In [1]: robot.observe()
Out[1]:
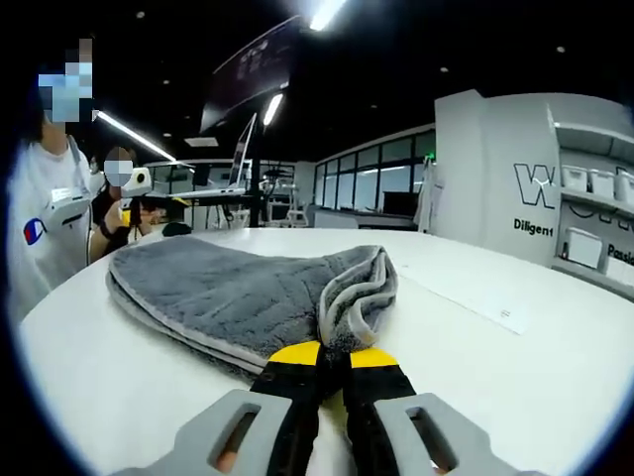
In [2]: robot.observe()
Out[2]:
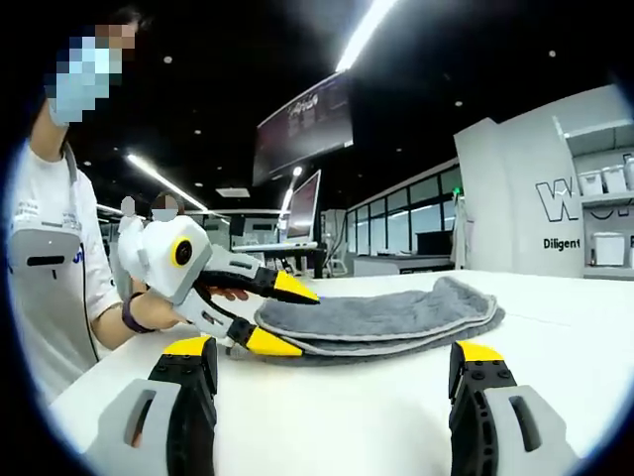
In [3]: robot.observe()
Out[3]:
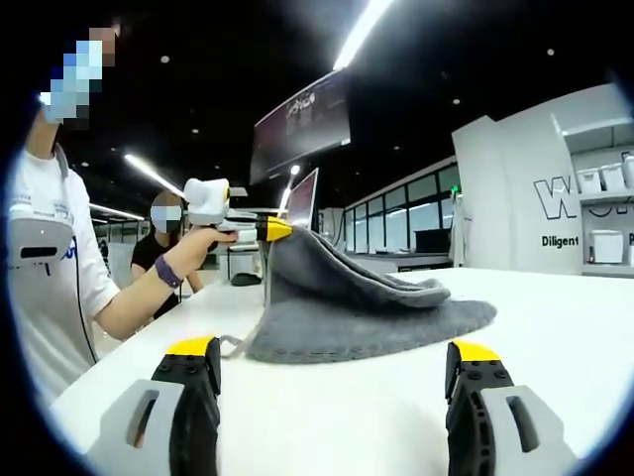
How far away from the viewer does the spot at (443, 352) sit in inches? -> The depth is 7.0 inches.
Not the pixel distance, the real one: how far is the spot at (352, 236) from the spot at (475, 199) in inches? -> It comes to 152.6 inches.
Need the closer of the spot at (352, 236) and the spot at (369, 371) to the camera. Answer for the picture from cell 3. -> the spot at (369, 371)
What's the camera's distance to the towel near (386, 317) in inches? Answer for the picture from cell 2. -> Roughly 9.5 inches.
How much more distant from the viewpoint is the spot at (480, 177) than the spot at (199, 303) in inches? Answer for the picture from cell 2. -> That's about 75.8 inches.
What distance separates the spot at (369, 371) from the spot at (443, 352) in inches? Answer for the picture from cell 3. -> The distance is about 3.3 inches.
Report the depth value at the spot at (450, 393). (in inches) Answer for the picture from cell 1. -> That's 3.6 inches.
